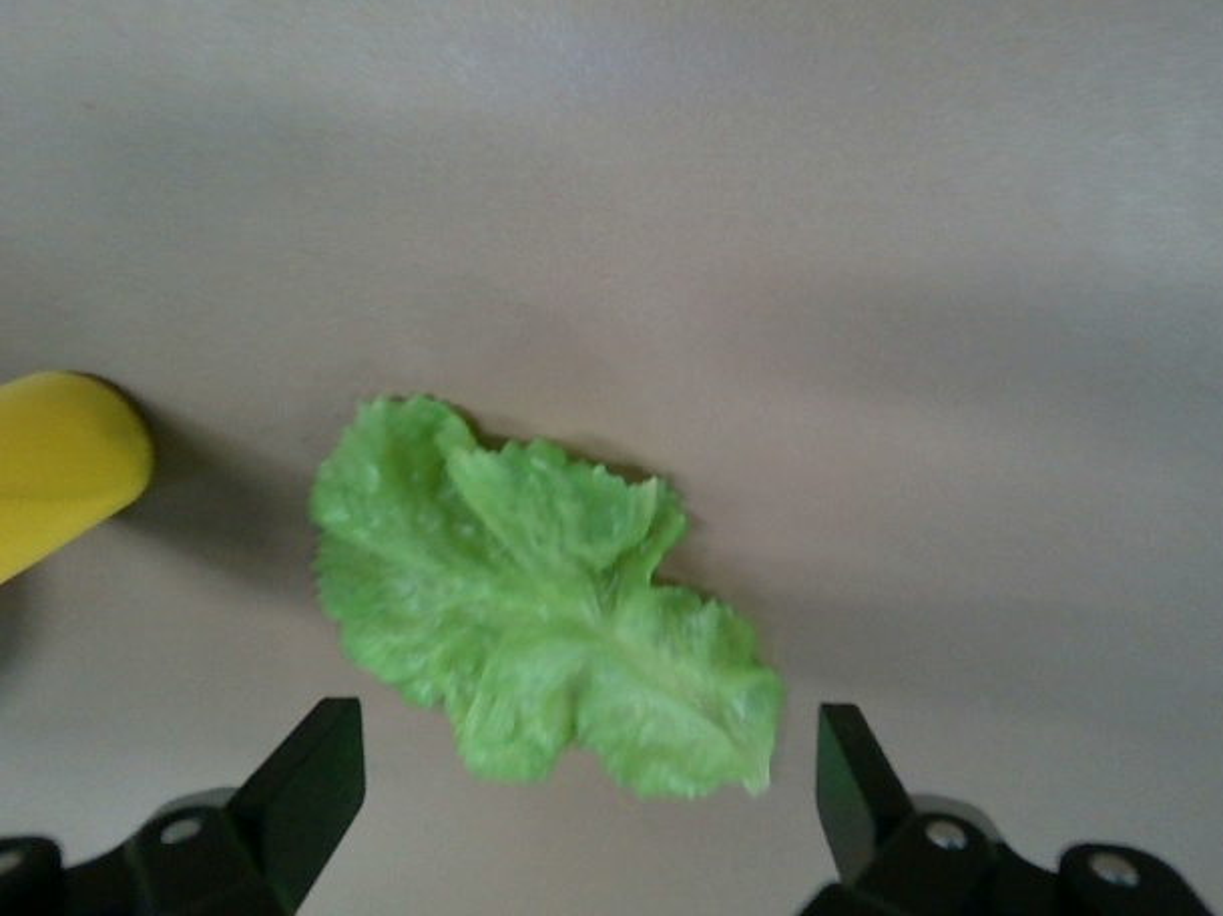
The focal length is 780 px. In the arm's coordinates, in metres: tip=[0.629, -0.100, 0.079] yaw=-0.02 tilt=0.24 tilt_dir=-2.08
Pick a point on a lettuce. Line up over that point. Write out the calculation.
Lettuce: at (484, 575)
Spot straight below the gripper: (635, 564)
Gap right in the image ≈ -0.045 m
Gap up in the image ≈ -0.005 m
Image right, in the arm's axes = (cos(yaw), sin(yaw)) = (cos(-0.02), sin(-0.02)) = (1.000, -0.020)
Image up, in the arm's axes = (-sin(yaw), cos(yaw)) = (0.020, 1.000)
Move = gap right * image right + gap up * image up = -0.045 * (1.000, -0.020) + (-0.005) * (0.020, 1.000) = (-0.045, -0.004) m
Target = tip + move = (0.629, -0.100) + (-0.045, -0.004) = (0.584, -0.104) m
Distance to move = sqrt((-0.045)^2 + (-0.004)^2) = 0.045 m
Lined up before the move (within 0.02 m)? 0.045 >= 0.02, so no
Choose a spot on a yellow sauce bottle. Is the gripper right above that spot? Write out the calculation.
Yellow sauce bottle: at (73, 438)
Spot straight below the gripper: (635, 564)
Gap right in the image ≈ -0.156 m
Gap up in the image ≈ 0.041 m
Image right, in the arm's axes = (cos(yaw), sin(yaw)) = (cos(-0.02), sin(-0.02)) = (1.000, -0.020)
Image up, in the arm's axes = (-sin(yaw), cos(yaw)) = (0.020, 1.000)
Move = gap right * image right + gap up * image up = -0.156 * (1.000, -0.020) + 0.041 * (0.020, 1.000) = (-0.155, 0.044) m
Target = tip + move = (0.629, -0.100) + (-0.155, 0.044) = (0.474, -0.056) m
Distance to move = sqrt((-0.155)^2 + 0.044^2) = 0.161 m
Lined up (within 0.02 m)? 0.161 >= 0.02, so no
